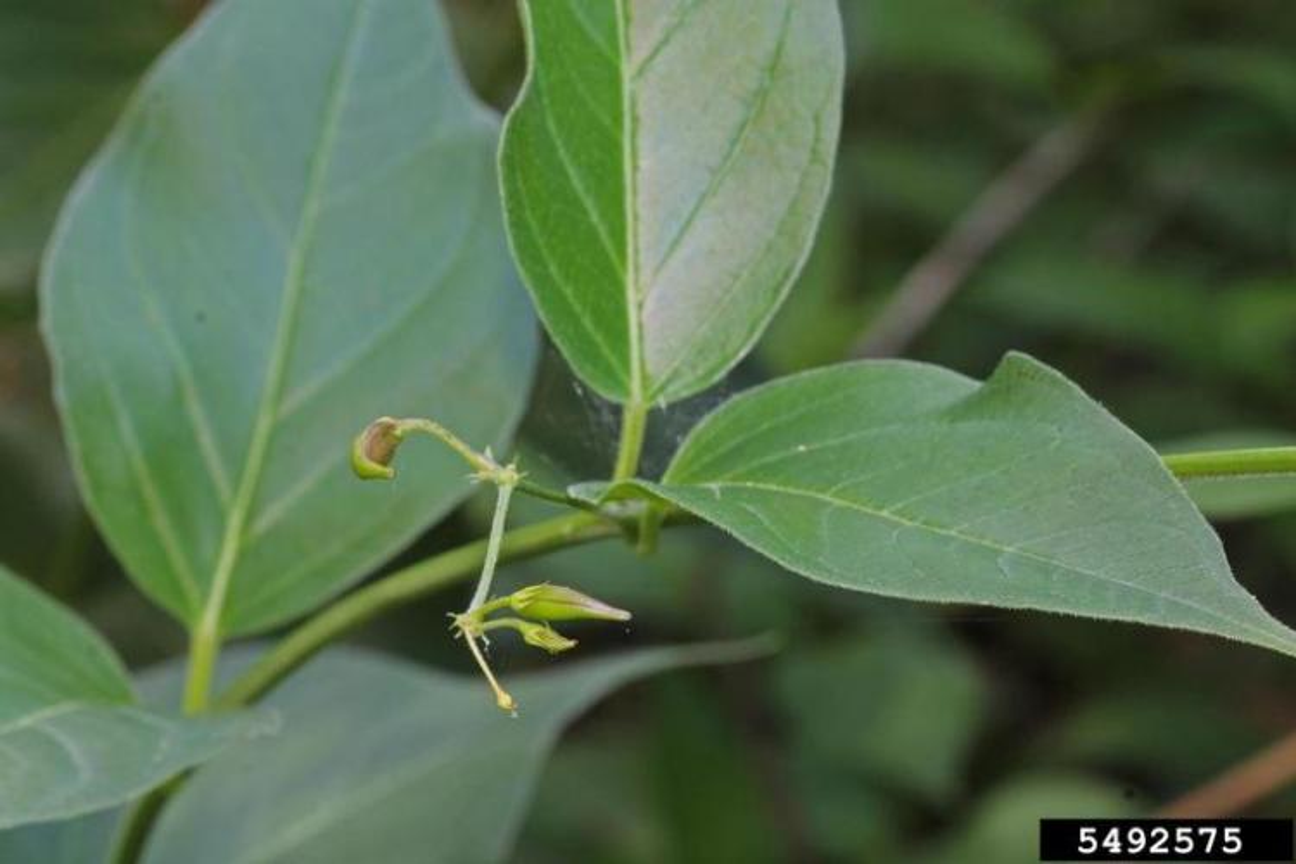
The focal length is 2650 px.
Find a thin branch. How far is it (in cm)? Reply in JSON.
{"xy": [978, 235], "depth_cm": 46.4}
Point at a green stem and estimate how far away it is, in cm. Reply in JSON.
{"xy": [406, 593], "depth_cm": 21.2}
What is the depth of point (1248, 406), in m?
0.452
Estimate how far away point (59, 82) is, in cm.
43.0
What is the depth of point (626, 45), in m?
0.209
